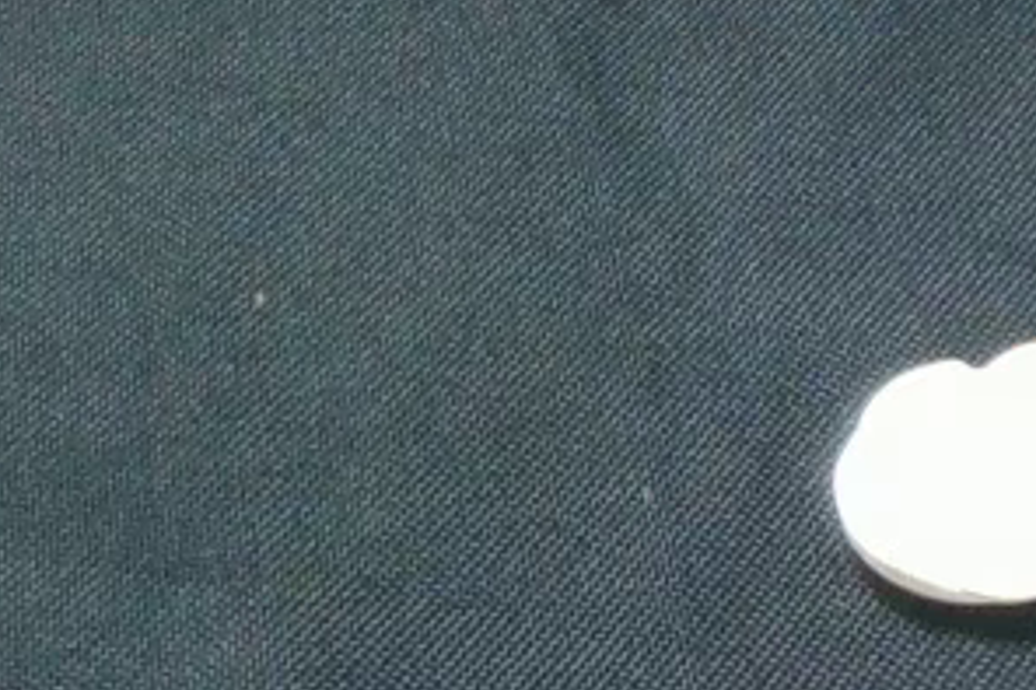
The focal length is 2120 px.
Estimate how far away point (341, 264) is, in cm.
41.2
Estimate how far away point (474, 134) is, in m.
0.428
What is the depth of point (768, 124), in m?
0.430
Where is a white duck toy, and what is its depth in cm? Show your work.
Pixel: (974, 471)
Edge pixels: (943, 599), (1018, 347)
Apparent size = √((1018 - 943)² + (599 - 347)²) = 263 px
Real size ≈ 4.4 cm
Depth = focal length × real size / apparent size = 2120 × 4.4 / 263 = 35.5 cm
